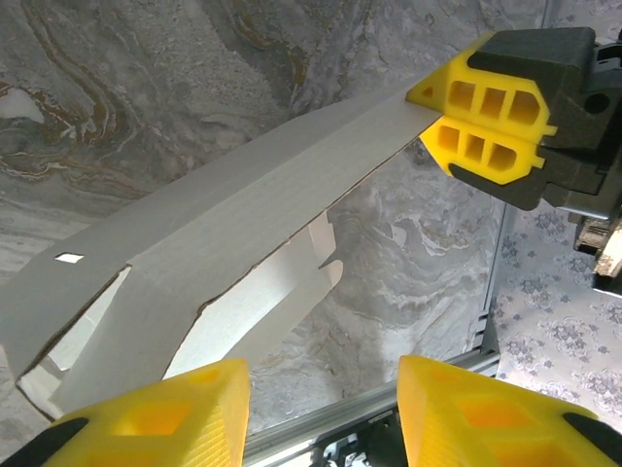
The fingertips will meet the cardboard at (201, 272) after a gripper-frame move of 2.8 centimetres to the left, 2.6 centimetres up and 0.6 centimetres forward.
